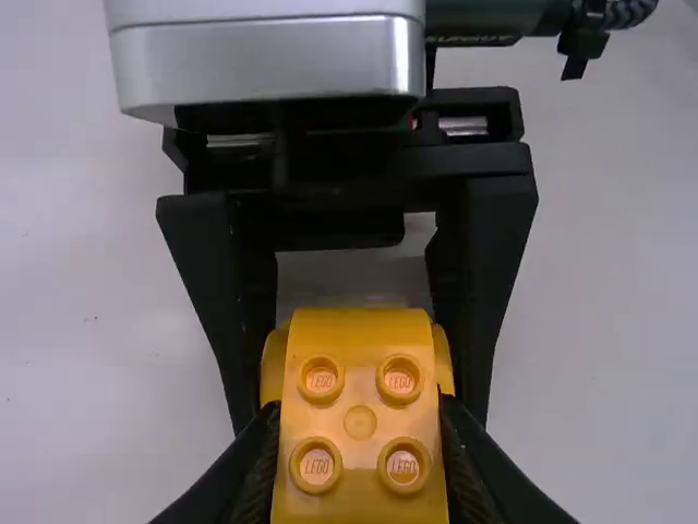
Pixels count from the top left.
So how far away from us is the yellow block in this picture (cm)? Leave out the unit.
8.0

